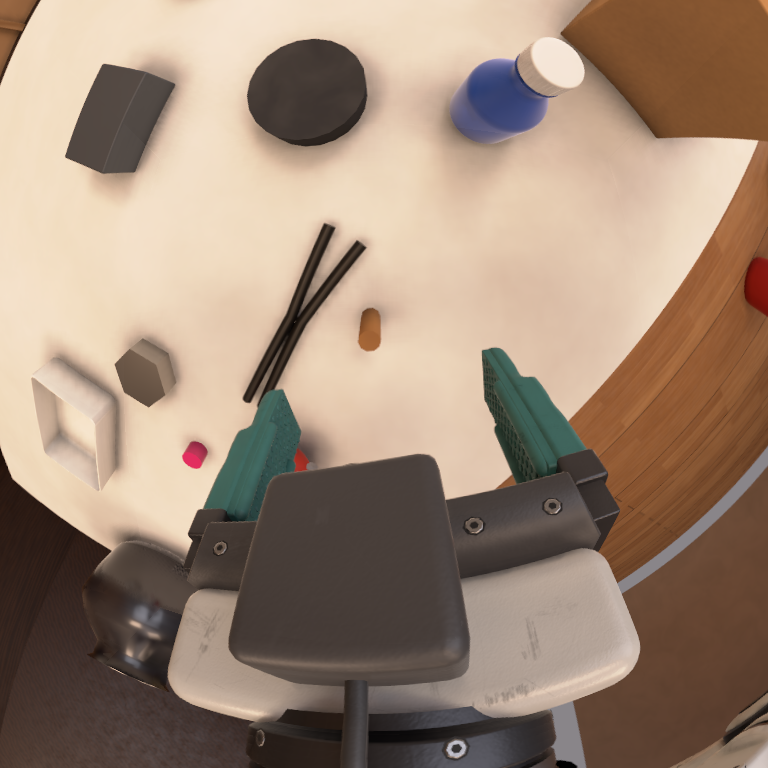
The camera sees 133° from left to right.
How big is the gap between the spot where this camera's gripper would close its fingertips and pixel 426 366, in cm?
14.2

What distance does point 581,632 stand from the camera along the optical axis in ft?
0.122

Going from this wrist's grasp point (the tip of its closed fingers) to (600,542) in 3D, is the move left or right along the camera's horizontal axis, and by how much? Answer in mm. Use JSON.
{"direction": "right", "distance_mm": 60}

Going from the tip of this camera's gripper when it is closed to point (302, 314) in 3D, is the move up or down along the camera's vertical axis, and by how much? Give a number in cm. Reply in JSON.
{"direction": "up", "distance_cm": 6.0}

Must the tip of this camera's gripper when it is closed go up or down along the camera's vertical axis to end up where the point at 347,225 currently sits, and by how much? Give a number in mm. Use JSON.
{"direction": "up", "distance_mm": 124}

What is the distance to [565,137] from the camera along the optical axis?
7.28 inches

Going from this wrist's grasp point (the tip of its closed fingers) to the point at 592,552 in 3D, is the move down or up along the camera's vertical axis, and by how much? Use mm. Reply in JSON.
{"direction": "down", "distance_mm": 28}

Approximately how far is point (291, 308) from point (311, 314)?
0.056ft

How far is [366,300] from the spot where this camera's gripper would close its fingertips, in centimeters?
12.6

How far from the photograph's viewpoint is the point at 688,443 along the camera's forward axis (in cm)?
150.1

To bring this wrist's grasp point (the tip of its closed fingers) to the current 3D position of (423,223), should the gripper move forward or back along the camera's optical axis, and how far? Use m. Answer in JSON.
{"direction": "forward", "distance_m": 0.071}

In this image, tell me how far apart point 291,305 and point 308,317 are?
17mm

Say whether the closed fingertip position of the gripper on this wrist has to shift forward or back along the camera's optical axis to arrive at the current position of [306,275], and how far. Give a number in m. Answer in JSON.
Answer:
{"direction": "forward", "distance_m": 0.081}

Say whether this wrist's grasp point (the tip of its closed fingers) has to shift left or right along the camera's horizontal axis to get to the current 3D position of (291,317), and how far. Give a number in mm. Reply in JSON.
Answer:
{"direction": "left", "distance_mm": 75}

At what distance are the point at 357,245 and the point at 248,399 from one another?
0.174 meters

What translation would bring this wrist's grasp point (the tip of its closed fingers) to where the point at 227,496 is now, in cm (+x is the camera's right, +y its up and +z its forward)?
(-5.3, -3.3, -6.1)

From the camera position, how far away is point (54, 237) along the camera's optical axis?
0.200 meters

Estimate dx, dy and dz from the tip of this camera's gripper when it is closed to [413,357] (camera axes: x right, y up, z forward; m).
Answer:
(0.025, 0.028, 0.131)

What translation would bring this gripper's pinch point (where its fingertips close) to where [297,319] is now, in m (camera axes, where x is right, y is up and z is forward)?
(-0.071, 0.057, 0.102)

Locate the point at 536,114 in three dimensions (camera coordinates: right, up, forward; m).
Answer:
(0.085, 0.150, 0.127)
